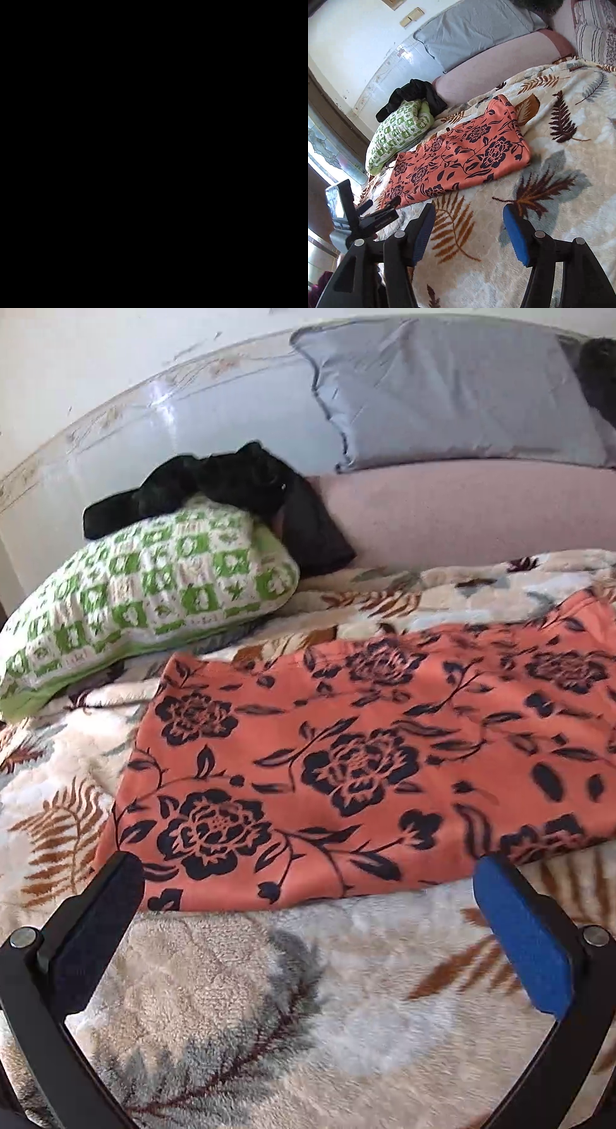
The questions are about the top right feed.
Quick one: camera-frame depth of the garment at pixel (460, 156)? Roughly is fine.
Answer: The depth is 34 cm.
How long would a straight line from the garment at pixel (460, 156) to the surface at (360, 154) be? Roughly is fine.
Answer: They're about 122 cm apart.
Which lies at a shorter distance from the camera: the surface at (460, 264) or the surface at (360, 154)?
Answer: The surface at (460, 264) is the nearer one.
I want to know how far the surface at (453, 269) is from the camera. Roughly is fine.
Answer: Approximately 17 cm.
